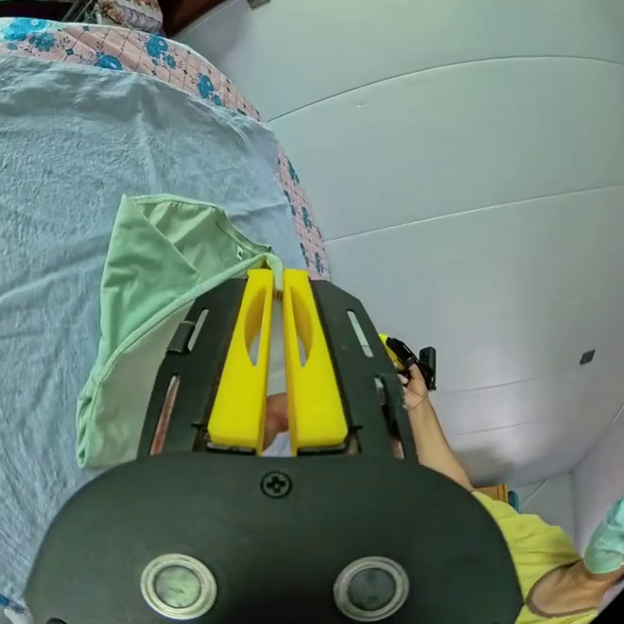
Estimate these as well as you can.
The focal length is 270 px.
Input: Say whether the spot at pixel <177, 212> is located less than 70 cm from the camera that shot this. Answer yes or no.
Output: Yes
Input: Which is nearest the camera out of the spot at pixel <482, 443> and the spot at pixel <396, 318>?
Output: The spot at pixel <396, 318>
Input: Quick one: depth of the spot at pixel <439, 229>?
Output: Approx. 88.8 cm
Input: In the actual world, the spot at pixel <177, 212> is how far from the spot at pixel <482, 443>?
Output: Approx. 201.1 cm
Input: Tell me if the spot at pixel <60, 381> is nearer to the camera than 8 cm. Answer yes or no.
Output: No
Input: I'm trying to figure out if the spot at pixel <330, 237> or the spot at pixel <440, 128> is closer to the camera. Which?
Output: The spot at pixel <440, 128>
